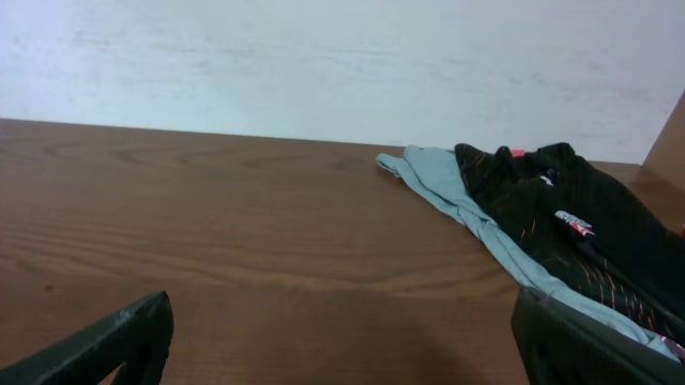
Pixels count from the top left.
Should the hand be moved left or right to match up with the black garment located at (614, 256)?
right
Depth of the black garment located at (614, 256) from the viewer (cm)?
about 34.2 centimetres
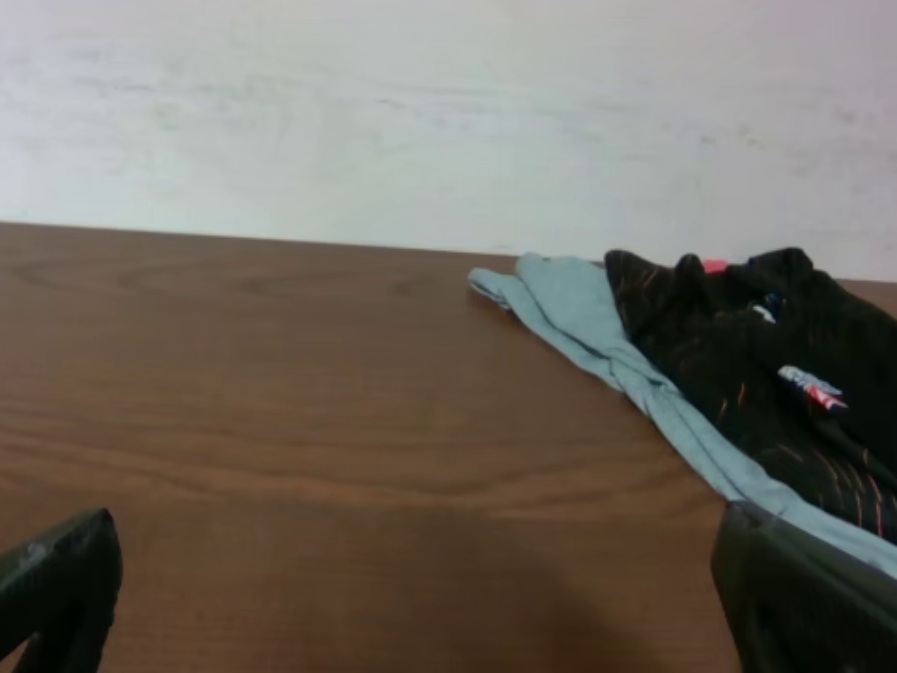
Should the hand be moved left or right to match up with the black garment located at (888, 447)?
right
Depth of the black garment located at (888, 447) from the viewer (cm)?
about 34.3 centimetres
